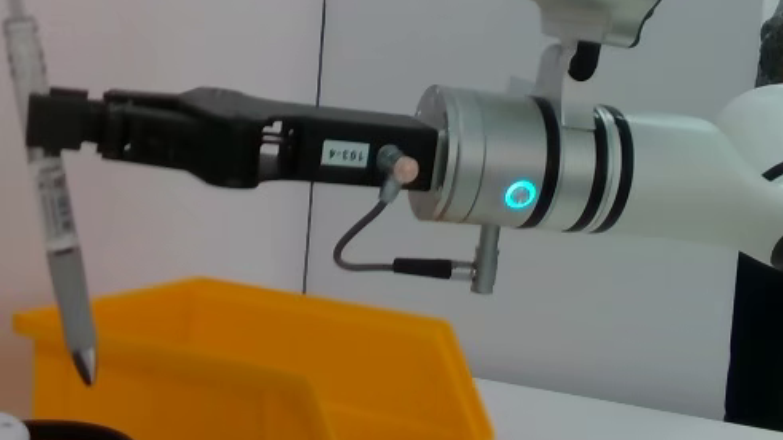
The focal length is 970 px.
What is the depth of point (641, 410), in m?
0.81
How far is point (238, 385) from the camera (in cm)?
44.9
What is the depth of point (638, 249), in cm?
86.3
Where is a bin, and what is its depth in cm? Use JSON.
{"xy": [289, 416], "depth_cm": 44.0}
